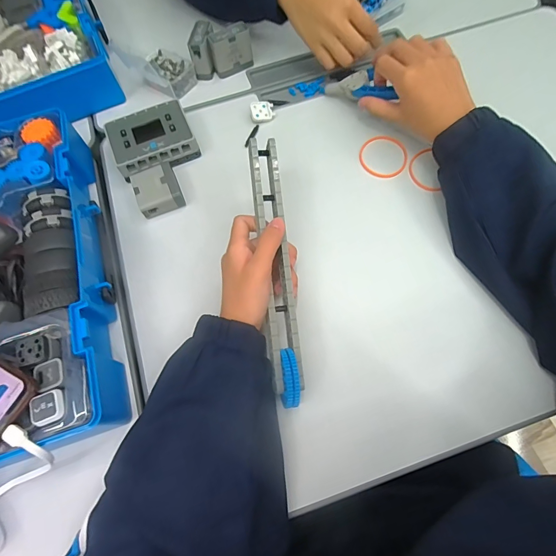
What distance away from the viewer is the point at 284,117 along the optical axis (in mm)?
460

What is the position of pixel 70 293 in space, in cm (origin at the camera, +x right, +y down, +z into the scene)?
(-18.8, 1.4, 31.7)

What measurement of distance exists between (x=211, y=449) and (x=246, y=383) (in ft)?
0.187

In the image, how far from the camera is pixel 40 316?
1.028 ft

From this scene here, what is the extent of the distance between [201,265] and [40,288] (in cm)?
15.5

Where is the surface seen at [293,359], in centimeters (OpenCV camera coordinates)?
(1.4, 7.1, 30.5)

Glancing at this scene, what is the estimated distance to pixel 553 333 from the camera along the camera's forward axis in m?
0.320

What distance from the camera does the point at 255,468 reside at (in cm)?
28.1

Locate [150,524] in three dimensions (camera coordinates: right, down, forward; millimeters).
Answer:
(-94, 181, 257)

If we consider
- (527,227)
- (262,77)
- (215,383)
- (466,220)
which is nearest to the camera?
(215,383)

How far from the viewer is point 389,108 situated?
406mm

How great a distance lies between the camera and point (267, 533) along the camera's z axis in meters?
0.275

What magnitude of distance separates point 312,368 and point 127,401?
184 mm

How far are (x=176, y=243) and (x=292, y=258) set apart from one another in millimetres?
145

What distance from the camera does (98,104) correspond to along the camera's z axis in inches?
19.04

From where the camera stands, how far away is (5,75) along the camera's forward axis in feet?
1.422

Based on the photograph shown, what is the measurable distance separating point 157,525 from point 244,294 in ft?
0.607

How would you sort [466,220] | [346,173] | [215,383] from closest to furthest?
1. [215,383]
2. [466,220]
3. [346,173]

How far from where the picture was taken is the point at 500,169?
0.345 meters

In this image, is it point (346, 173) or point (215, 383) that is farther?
point (346, 173)

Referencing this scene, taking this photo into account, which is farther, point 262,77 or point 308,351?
point 262,77

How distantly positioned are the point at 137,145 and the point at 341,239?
27.1 centimetres
